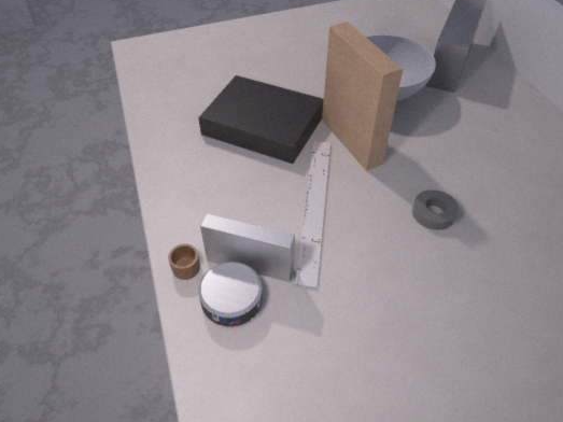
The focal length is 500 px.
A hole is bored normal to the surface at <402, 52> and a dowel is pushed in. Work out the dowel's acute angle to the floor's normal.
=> 62°.
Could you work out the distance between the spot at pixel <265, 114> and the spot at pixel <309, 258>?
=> 29.3 cm.
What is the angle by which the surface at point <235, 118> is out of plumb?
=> 90°.
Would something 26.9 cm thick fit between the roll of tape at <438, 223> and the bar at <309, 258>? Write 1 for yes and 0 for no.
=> 0
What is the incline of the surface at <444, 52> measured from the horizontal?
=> 90°.
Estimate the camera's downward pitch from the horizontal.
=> 50°.
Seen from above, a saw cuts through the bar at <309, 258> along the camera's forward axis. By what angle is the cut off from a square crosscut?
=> 83°.
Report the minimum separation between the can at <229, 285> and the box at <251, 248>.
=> 0.8 cm.
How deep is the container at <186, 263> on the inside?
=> 2.6 cm.
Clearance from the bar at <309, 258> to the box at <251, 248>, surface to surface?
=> 0.5 cm.
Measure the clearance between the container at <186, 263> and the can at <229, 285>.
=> 2.3 cm.
